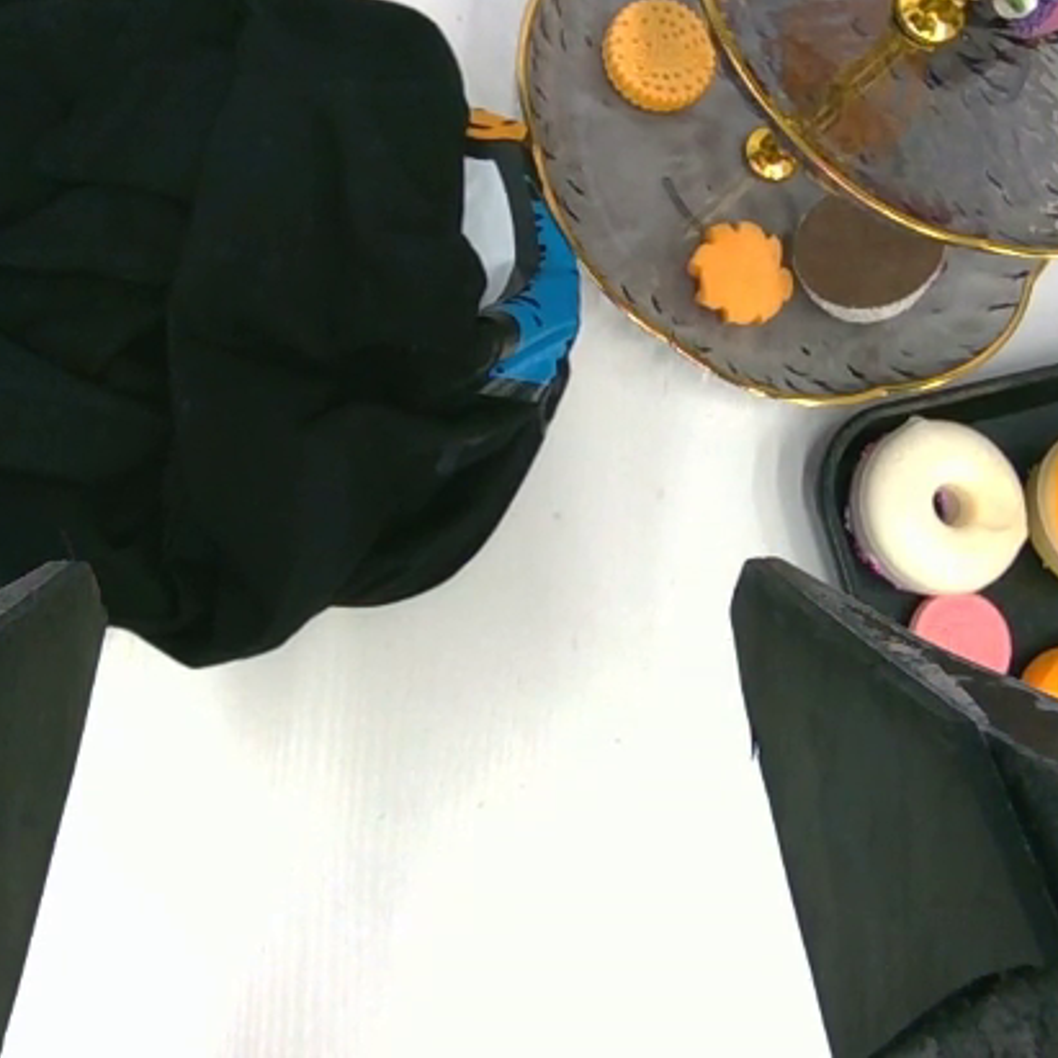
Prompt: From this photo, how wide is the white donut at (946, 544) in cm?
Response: To fit around the white donut at (946, 544), the fingers should spread 7.0 centimetres.

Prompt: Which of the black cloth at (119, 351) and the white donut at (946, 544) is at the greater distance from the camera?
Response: Ranking the black cloth at (119, 351) and the white donut at (946, 544) by depth, the farther comes out as the white donut.

